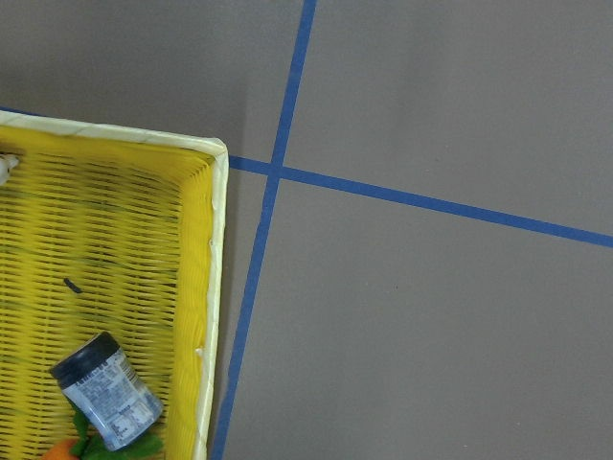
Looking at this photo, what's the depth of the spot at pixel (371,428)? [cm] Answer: Roughly 39.9 cm.
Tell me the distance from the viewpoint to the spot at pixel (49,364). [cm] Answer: Roughly 35.2 cm.
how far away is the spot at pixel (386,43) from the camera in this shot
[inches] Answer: Roughly 14.3 in.
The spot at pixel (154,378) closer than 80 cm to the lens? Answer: Yes.
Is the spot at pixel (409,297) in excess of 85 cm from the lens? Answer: No.
